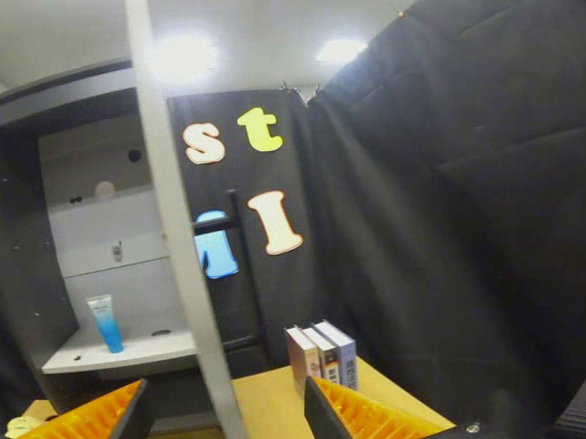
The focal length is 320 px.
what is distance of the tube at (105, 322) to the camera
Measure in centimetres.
It's roughly 49.4 centimetres from the lens.
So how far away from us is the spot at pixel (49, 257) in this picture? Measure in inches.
It's roughly 24.2 inches from the lens.
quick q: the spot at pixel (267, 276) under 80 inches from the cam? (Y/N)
Y
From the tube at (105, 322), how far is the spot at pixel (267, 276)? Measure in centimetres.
Just about 90.3 centimetres.
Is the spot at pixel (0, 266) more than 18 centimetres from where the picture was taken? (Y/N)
Y
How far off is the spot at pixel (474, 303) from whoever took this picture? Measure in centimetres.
Depth: 84.8 centimetres.
